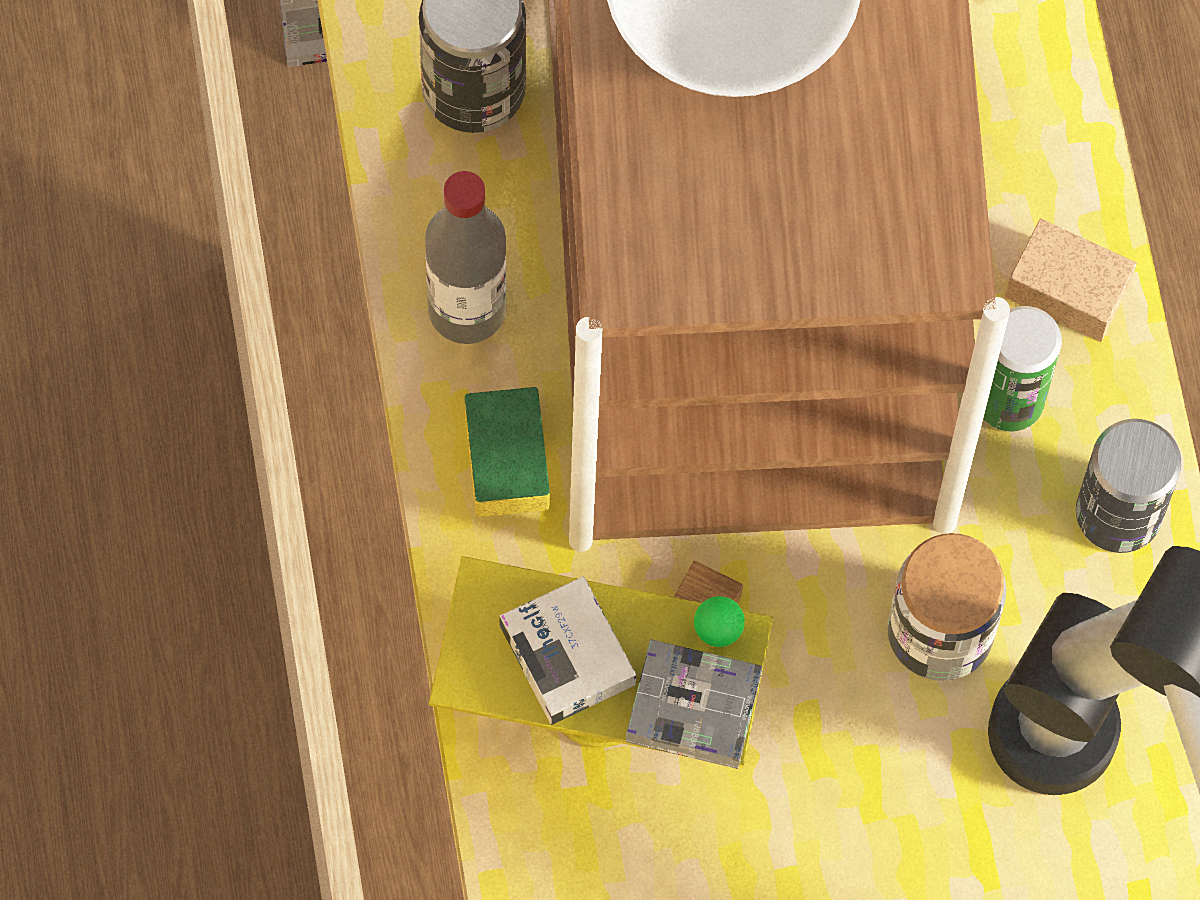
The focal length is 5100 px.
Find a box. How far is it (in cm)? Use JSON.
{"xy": [694, 704], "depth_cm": 367.6}
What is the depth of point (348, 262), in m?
4.878
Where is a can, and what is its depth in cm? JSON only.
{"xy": [1023, 369], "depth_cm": 375.3}
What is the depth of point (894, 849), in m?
3.763
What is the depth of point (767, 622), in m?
3.725
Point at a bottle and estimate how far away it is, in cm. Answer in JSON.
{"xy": [466, 263], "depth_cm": 375.3}
